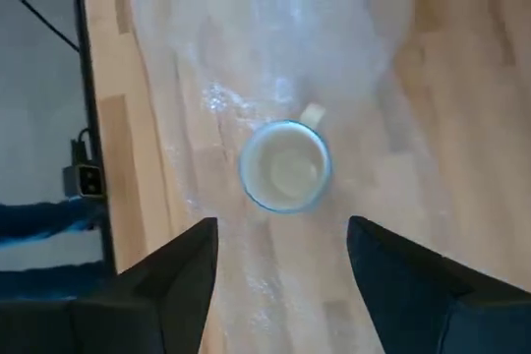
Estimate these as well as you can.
Prompt: So if I just push forward from here, do I pass within 0.031 metres of the mug?
Response: No

Prompt: Report the distance the mug lies ahead of the fingertips along the gripper's heading. Report lengths in m.
Response: That'd be 0.286 metres.

